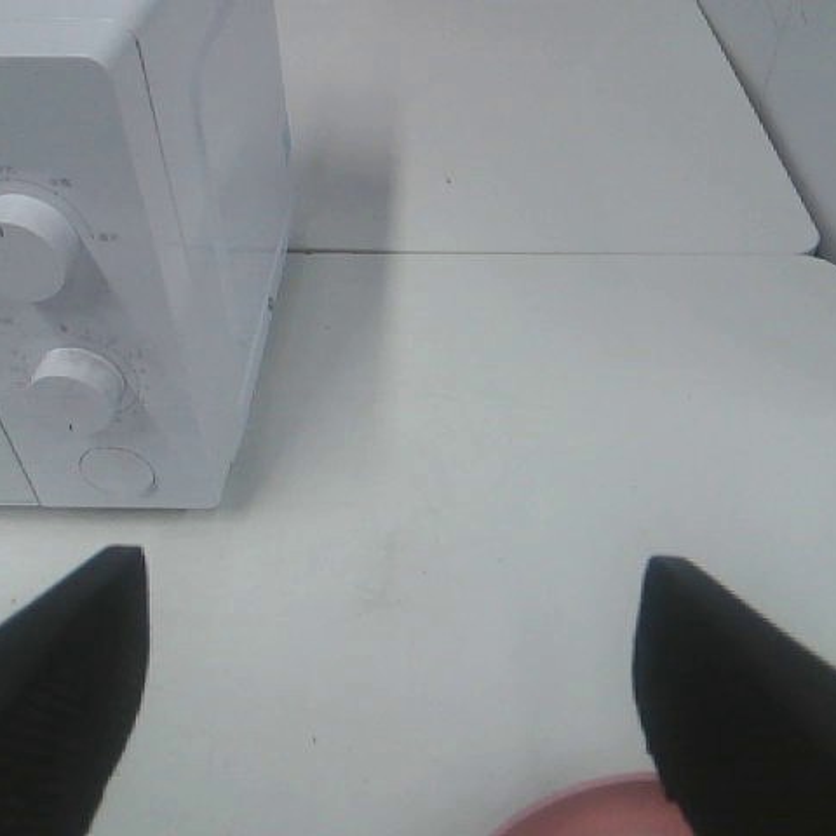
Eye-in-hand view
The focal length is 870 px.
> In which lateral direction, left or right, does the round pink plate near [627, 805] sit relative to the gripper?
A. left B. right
B. right
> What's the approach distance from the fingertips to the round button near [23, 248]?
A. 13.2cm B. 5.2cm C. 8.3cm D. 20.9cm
D. 20.9cm
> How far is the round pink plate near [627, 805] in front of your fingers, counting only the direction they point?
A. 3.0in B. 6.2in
B. 6.2in
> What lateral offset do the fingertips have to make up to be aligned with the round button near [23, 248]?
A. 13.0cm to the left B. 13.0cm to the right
A. 13.0cm to the left
